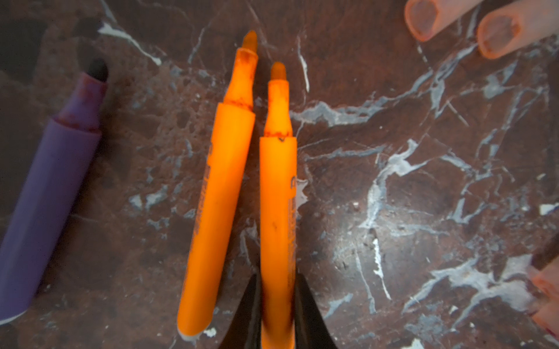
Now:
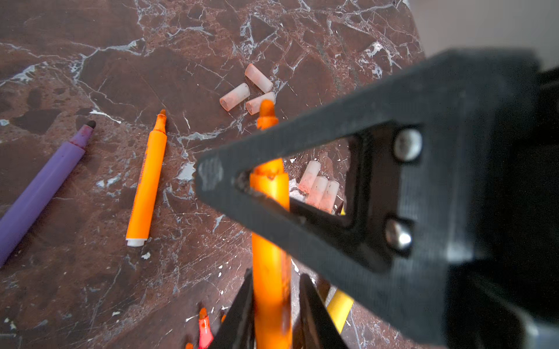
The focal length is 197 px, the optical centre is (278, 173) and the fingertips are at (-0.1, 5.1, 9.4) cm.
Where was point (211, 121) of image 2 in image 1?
[365, 70]
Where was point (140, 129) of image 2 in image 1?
[199, 84]
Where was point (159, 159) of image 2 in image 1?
[235, 173]
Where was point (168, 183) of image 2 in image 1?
[250, 220]
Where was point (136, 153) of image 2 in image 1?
[192, 144]
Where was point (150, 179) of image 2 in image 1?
[215, 219]
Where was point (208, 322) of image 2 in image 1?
out of view
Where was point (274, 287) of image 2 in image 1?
out of view
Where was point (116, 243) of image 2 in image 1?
[166, 304]
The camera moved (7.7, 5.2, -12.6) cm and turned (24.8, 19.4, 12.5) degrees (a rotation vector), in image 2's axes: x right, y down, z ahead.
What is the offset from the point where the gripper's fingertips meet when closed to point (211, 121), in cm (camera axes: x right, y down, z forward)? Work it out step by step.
In image 1: (365, 70)
Lens distortion: small
Corrected for the turn = (365, 70) rotated by (-24.8, -19.4, -12.5) degrees = (276, 160)
Disparity in x = 276 - 211 = 65 px
Pixels from centre = 276 - 278 = -2 px
Depth = (focal length * move right - pixels from centre * move ahead) / disparity = (197 * 7.7 - (-2) * (-12.6)) / 65 = (1516.9 - 25.2) / 65 = 1491.7 / 65 = 22.9 cm
Right of the camera ≈ -7.8 cm
Down from the camera ≈ -5.7 cm
From the fingertips = (right, down, depth) - fingertips = (-7.8, -5.7, 22.9) - (-0.1, 5.1, 9.4) = (-7.7, -10.8, 13.5) cm
Between the fingers? no
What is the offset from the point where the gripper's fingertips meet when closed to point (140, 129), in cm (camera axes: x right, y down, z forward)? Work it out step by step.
In image 1: (199, 84)
Lens distortion: small
Corrected for the turn = (199, 84) rotated by (-24.8, -19.4, -12.5) degrees = (105, 195)
Disparity in y = 195 - 129 = 66 px
Pixels from centre = 195 - 173 = 22 px
Depth = (focal length * move down - pixels from centre * move ahead) / disparity = (197 * 5.2 - 22 * (-12.6)) / 66 = (1024.4 - (-277.2)) / 66 = 1301.6 / 66 = 19.7 cm
Right of the camera ≈ -13.9 cm
Down from the camera ≈ -4.2 cm
From the fingertips = (right, down, depth) - fingertips = (-13.9, -4.2, 19.7) - (-0.1, 5.1, 9.4) = (-13.8, -9.3, 10.3) cm
Between the fingers? no
